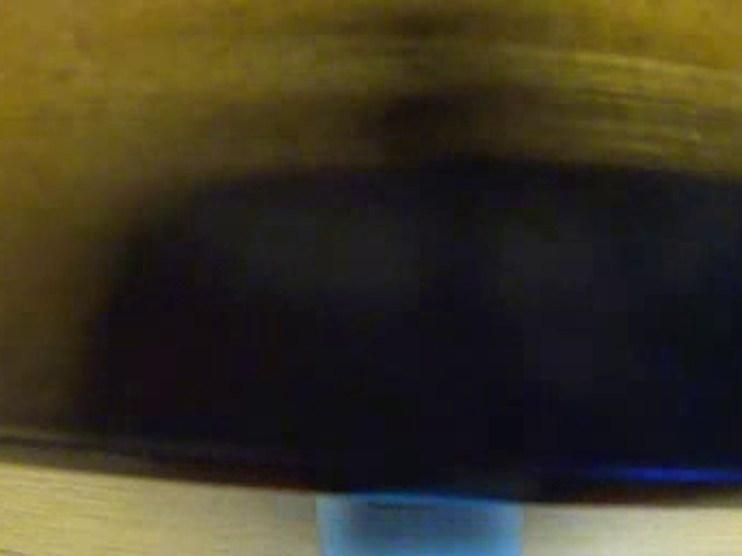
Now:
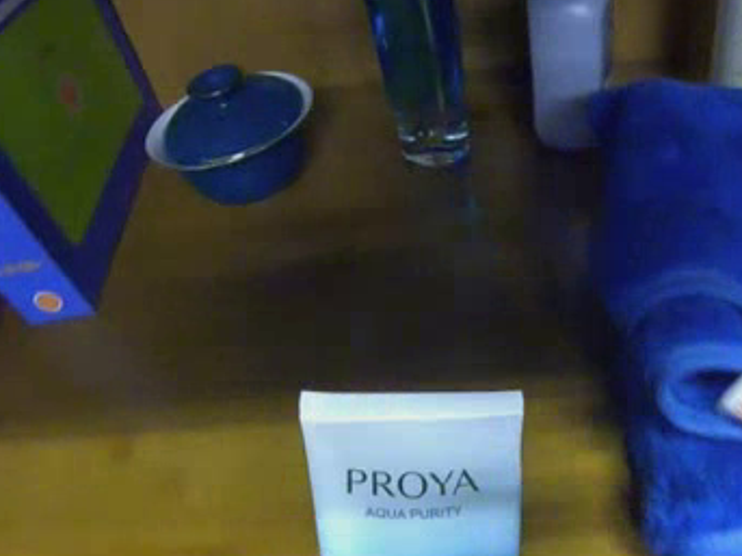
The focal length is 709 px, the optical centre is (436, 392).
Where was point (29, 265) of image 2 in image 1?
out of view
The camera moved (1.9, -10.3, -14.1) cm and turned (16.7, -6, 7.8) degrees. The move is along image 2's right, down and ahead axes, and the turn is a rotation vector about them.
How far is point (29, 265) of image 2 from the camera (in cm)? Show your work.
In image 1: out of view, so can't triangulate
Depth by eye ≈ 25.8 cm
